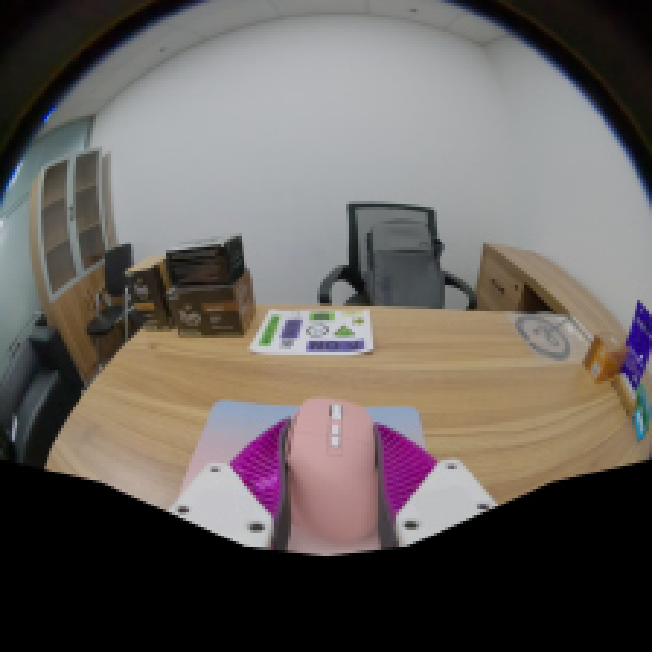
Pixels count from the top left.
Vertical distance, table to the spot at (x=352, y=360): 0.000 metres.
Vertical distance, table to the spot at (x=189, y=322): 0.034 metres.
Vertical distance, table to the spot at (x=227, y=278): 0.111 metres.
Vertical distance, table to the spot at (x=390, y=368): 0.000 metres.
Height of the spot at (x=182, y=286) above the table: 0.102 metres.
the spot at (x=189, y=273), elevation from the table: 0.126 metres.
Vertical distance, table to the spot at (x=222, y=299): 0.076 metres.
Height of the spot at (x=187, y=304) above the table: 0.071 metres.
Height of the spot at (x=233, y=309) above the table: 0.056 metres.
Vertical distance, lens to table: 0.254 metres.
